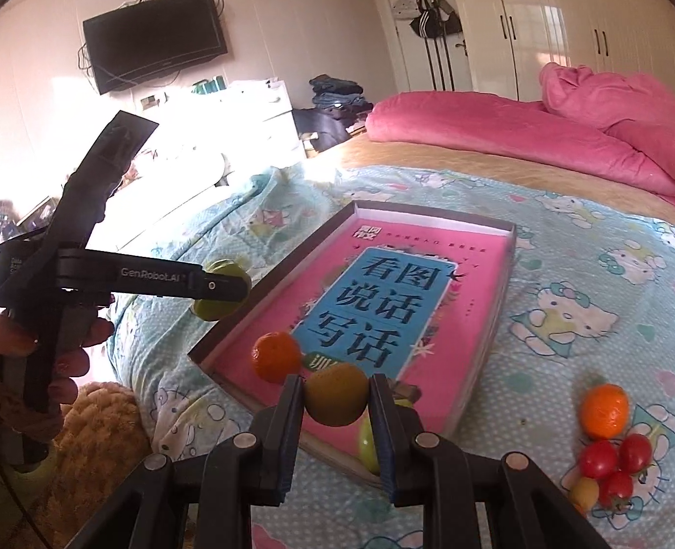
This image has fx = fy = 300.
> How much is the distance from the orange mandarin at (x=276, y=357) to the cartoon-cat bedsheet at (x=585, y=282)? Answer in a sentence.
Between the orange mandarin at (x=276, y=357) and the cartoon-cat bedsheet at (x=585, y=282), the distance is 331 mm.
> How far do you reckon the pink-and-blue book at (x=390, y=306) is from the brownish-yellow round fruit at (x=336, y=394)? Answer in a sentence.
The Euclidean distance from the pink-and-blue book at (x=390, y=306) to the brownish-yellow round fruit at (x=336, y=394) measures 183 mm.
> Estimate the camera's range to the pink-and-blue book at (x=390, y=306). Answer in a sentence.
The range from the camera to the pink-and-blue book at (x=390, y=306) is 277 mm.
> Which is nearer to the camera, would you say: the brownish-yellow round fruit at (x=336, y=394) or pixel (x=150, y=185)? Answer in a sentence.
Depth-wise, of the brownish-yellow round fruit at (x=336, y=394) and pixel (x=150, y=185), the nearer is the brownish-yellow round fruit at (x=336, y=394).
